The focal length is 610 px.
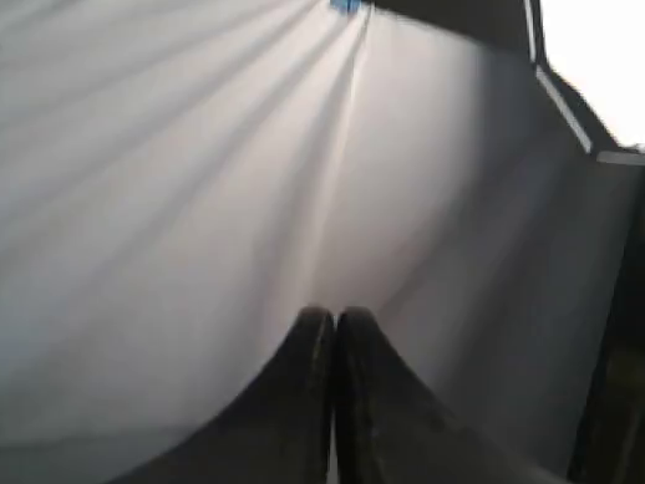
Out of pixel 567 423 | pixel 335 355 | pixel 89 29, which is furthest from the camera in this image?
pixel 567 423

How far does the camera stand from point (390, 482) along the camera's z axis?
2.38 inches

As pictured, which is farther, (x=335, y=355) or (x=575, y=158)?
(x=575, y=158)

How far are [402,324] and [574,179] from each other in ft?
1.238

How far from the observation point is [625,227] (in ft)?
3.424

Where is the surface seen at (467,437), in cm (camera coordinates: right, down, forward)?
(1.7, 2.3, 7.4)

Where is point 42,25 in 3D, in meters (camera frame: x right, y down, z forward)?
(-0.428, -0.332, 0.935)

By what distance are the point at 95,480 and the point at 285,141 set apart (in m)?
0.630

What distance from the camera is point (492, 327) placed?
104.6cm

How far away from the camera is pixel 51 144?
96.2cm

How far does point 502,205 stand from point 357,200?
0.244 meters

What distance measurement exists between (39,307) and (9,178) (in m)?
0.210

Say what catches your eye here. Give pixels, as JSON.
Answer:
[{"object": "glaring white light panel", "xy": [631, 36]}]

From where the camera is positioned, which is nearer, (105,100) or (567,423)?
(105,100)

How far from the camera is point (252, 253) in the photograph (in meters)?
1.002

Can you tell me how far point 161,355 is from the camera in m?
1.011

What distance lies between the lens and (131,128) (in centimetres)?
96.5

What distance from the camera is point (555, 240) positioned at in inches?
40.88
